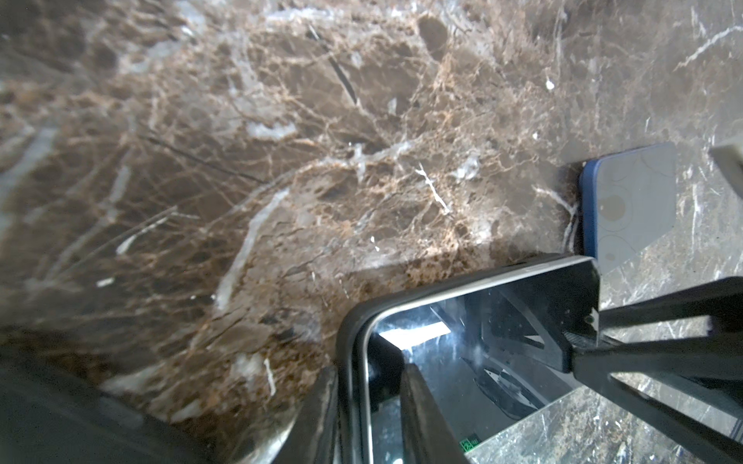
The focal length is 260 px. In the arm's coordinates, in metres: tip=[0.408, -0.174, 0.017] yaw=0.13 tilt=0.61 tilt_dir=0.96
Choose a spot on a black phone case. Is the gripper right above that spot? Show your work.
Black phone case: pixel (345, 333)
Going straight down, the gripper lands at: (365, 382)
Error right in the image ≈ -0.007 m
Error up in the image ≈ 0.017 m
Image right, in the arm's axes = (cos(yaw), sin(yaw)) = (cos(0.13), sin(0.13)) = (0.992, 0.130)
Image up, in the arm's axes = (-sin(yaw), cos(yaw)) = (-0.130, 0.992)
Move = error right × image right + error up × image up = -0.007 × (0.992, 0.130) + 0.017 × (-0.130, 0.992) = (-0.009, 0.016) m
Goal = tip + move = (0.408, -0.174) + (-0.009, 0.016) = (0.399, -0.158) m
Distance to move = √((-0.009)² + 0.016²) = 0.018 m
Lined up (within 0.02 m)? 0.018 < 0.02, so yes
